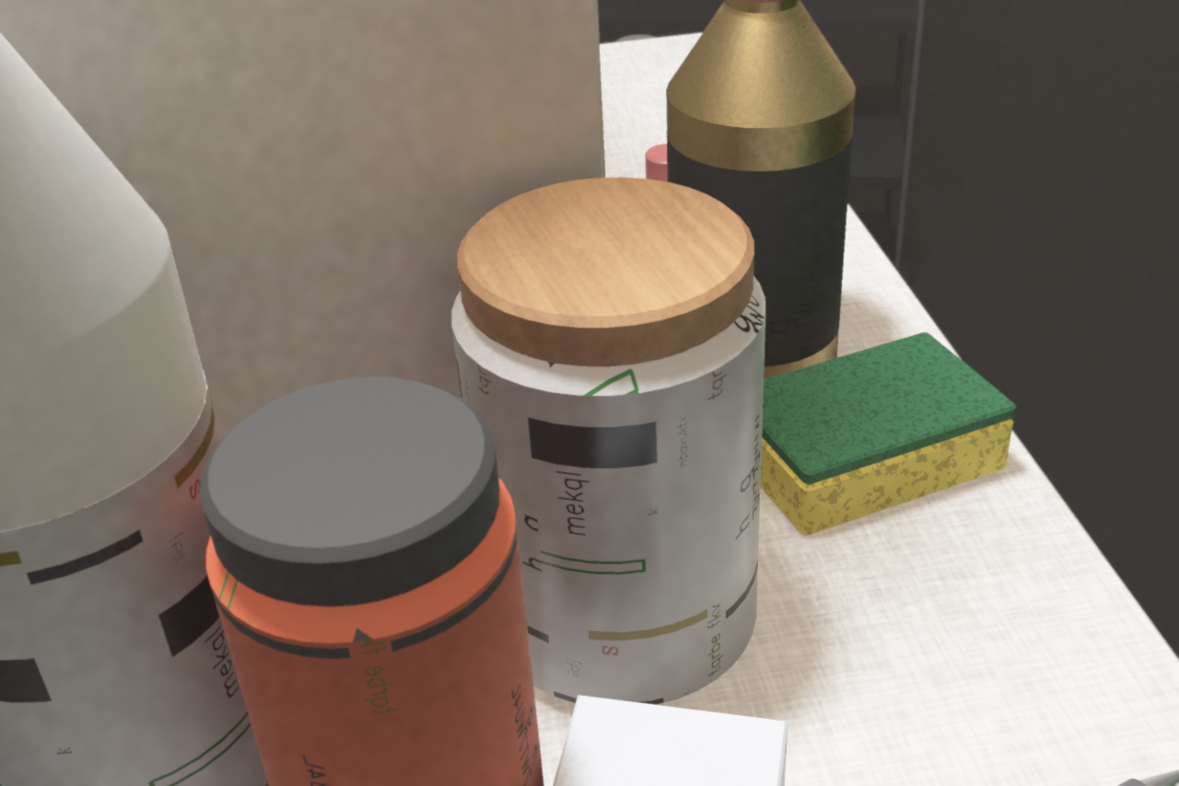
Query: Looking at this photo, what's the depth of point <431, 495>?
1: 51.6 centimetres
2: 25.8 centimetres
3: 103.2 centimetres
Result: 2: 25.8 centimetres
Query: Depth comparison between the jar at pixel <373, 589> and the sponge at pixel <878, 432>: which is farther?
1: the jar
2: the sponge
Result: 2: the sponge
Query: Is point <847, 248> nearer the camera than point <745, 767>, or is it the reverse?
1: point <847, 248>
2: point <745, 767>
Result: 2: point <745, 767>
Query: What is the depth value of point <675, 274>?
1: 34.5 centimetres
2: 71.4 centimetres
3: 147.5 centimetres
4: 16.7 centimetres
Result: 1: 34.5 centimetres
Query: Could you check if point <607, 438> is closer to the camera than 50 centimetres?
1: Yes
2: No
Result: 1: Yes
